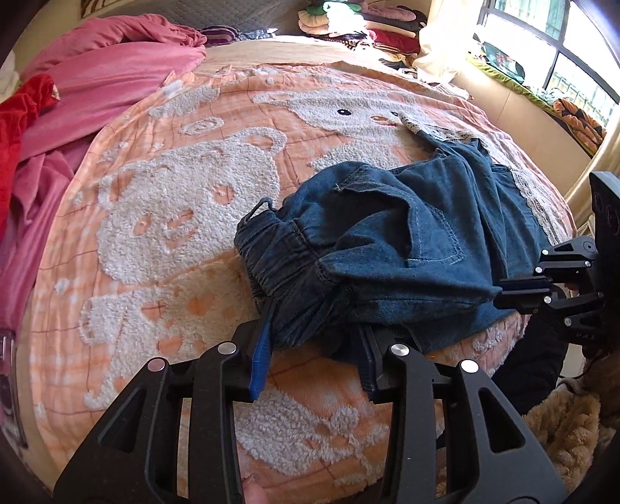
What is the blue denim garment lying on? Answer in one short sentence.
The blue denim garment is lying on a peach blanket with white bears.

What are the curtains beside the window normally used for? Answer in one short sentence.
They are used to block light and give privacy.

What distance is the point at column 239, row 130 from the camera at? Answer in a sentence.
Judging by eye, the point at column 239, row 130 is 29.9 cm from the camera.

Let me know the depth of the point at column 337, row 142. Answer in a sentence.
The distance between the camera and the point at column 337, row 142 comes out to 29.2 cm.

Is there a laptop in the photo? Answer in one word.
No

